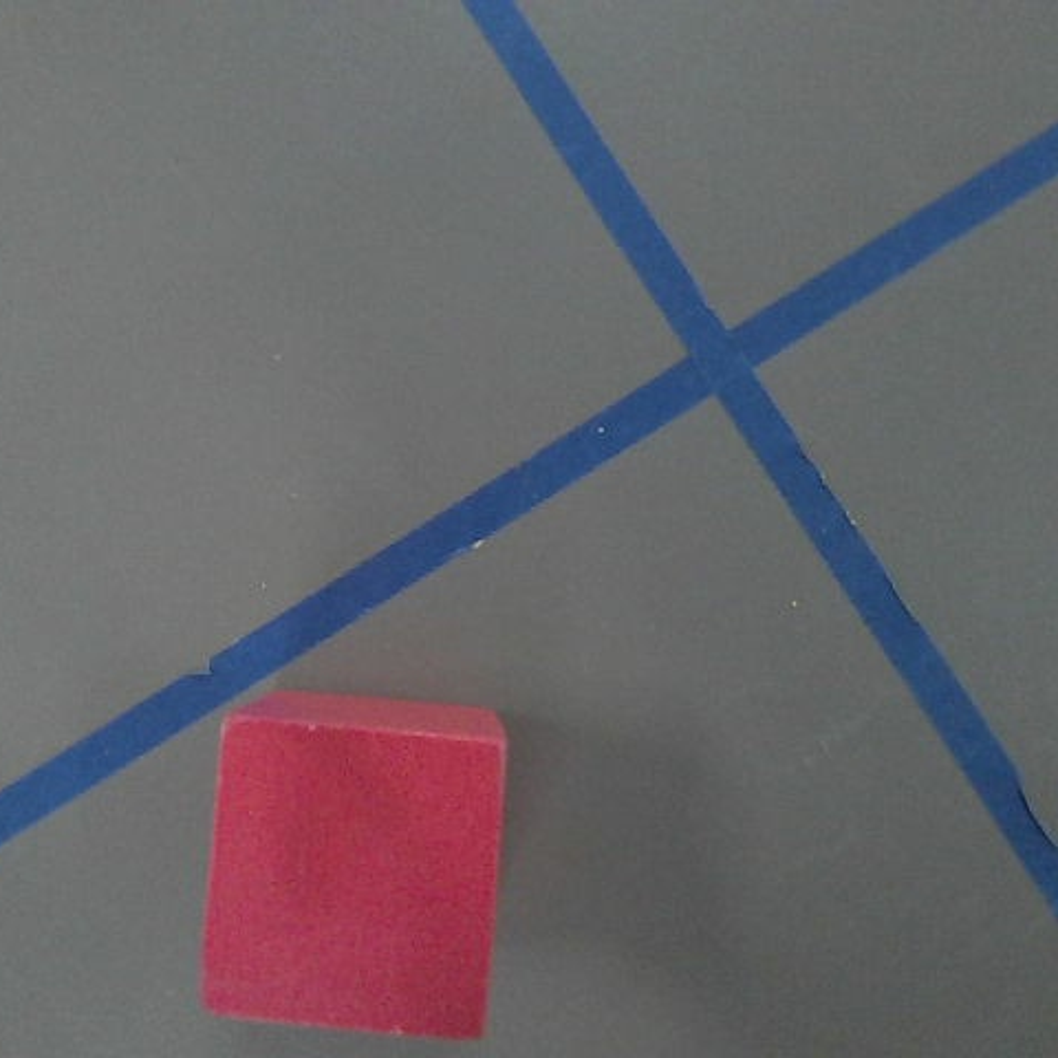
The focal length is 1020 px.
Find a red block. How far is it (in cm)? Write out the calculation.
Position in the image: (360, 805)
Opposite edges: (212, 851), (497, 875)
Apparent span = sqrt((497 - 212)**2 + (875 - 851)**2) = 286 px
Physical span ~ 4.9 cm
Distance from the camera = focal length * physical span / apparent span = 1020 * 4.9 / 286 = 17.5 cm
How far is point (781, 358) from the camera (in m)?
0.225
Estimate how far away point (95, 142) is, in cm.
22.8
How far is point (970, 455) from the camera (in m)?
0.224
